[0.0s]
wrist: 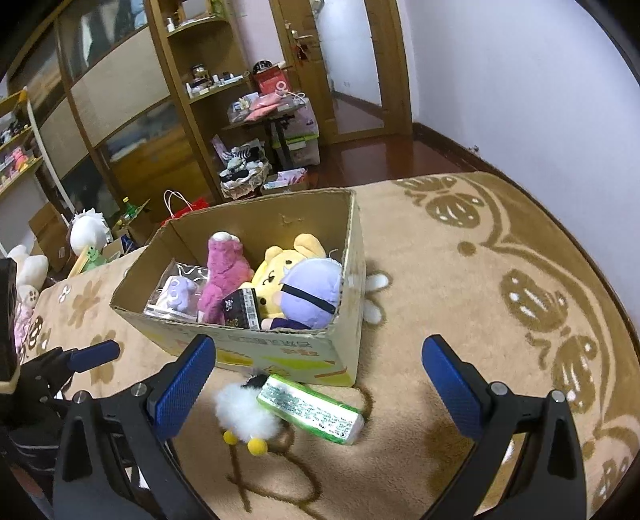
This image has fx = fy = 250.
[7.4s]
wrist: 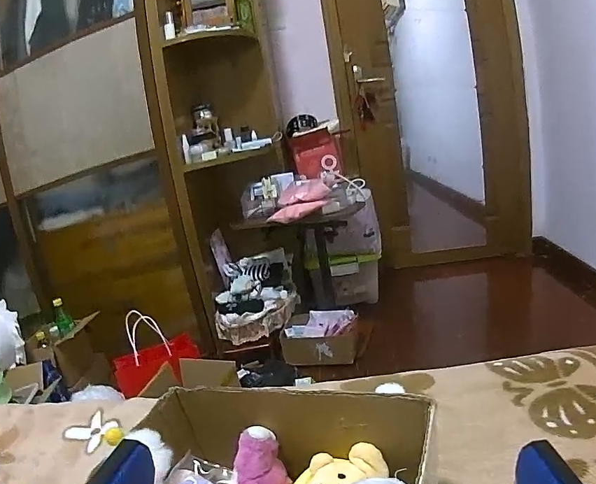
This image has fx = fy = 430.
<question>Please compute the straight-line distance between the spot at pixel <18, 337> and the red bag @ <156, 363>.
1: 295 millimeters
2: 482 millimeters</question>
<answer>2</answer>
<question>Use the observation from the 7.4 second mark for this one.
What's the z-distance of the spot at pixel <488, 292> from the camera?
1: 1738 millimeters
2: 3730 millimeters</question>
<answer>1</answer>
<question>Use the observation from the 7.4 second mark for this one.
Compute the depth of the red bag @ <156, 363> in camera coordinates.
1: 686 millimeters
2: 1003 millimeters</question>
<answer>2</answer>
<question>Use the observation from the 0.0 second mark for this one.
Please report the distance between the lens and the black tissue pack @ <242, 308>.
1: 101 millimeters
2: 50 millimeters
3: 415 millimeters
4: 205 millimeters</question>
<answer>4</answer>
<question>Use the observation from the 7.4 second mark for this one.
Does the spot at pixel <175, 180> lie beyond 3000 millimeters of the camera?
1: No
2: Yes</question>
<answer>1</answer>
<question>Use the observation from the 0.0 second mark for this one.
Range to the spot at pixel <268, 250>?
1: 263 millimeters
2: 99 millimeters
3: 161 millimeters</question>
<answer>1</answer>
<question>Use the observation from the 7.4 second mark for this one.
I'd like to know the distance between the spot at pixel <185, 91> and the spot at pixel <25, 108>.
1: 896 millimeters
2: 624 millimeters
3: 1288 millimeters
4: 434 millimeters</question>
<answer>2</answer>
